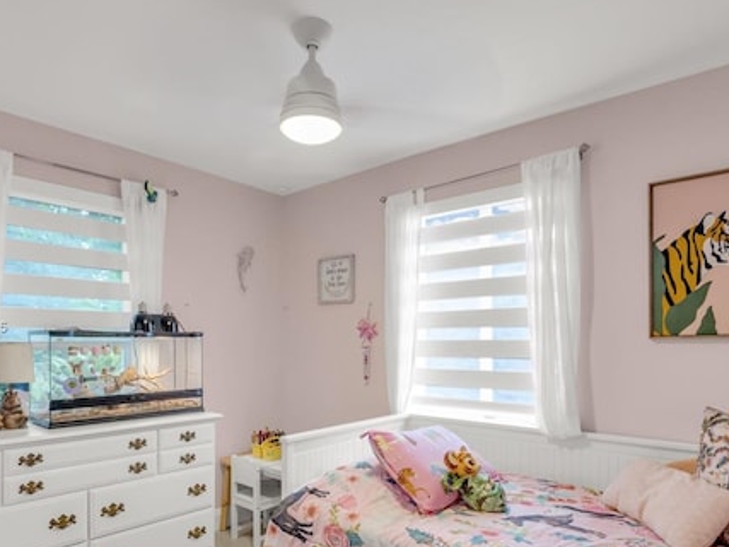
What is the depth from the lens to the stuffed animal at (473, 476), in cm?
239.5
